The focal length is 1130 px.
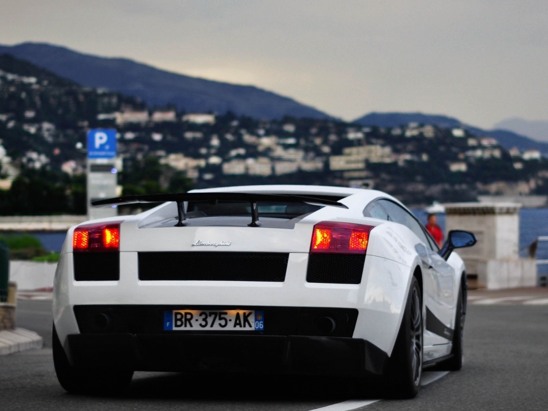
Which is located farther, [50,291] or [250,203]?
[50,291]

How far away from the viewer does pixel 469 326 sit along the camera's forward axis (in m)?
15.1

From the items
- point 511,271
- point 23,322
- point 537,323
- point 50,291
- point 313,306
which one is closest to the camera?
point 313,306

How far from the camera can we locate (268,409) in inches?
235

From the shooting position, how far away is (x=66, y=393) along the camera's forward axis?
6680mm

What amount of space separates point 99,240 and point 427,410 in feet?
6.60

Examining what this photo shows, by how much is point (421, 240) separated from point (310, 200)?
6.48 ft

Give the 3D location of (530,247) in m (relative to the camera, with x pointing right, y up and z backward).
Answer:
(6.58, -1.07, -28.86)

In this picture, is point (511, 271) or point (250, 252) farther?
point (511, 271)

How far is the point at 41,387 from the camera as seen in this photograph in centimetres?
702

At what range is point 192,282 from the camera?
19.6 ft

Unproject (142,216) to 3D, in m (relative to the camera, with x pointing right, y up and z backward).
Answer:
(-0.76, -0.06, -6.59)

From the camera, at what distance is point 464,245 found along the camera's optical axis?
844 cm

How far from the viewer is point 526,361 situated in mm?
9464

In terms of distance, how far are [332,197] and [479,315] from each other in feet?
37.0

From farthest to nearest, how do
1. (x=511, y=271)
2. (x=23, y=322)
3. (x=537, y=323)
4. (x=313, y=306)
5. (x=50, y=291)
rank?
1. (x=50, y=291)
2. (x=511, y=271)
3. (x=23, y=322)
4. (x=537, y=323)
5. (x=313, y=306)

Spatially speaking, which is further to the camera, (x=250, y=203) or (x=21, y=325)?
(x=21, y=325)

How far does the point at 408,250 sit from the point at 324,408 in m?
1.14

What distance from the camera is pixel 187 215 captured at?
686 centimetres

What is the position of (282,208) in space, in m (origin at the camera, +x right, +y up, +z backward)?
(0.05, -0.02, -6.94)

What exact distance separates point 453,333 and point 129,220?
10.5 ft

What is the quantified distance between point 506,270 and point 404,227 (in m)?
22.3

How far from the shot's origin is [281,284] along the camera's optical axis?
233 inches
